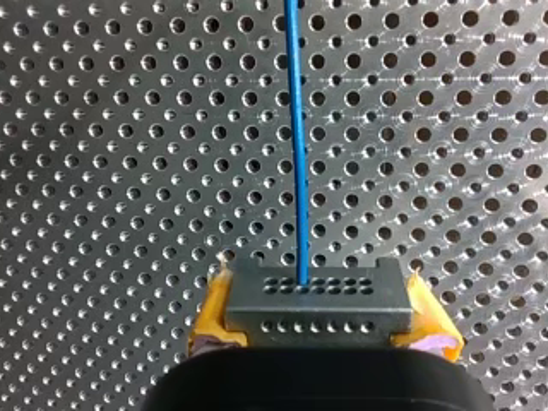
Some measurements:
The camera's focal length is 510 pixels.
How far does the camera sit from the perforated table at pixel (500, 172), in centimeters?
28.5 centimeters
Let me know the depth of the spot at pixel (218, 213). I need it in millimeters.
330 millimeters
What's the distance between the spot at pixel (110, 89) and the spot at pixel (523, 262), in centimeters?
26.7 centimeters
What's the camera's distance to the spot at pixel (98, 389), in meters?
0.397 meters
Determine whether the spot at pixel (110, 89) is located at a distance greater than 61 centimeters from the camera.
No
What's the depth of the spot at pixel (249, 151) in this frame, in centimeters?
31.4 centimeters
